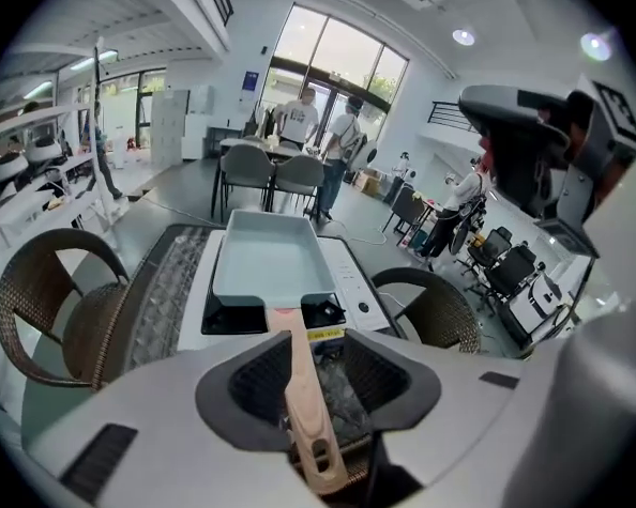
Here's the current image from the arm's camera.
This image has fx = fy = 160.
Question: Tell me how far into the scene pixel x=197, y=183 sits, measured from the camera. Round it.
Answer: approx. 7 feet

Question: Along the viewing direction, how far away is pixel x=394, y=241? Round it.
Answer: approx. 8 feet

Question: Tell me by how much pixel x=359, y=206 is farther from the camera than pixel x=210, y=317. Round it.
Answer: approx. 10 feet

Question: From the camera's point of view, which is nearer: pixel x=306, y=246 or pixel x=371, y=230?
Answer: pixel x=306, y=246

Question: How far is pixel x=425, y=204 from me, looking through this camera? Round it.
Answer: approx. 7 feet

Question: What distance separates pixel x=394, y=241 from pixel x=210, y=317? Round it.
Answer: approx. 9 feet

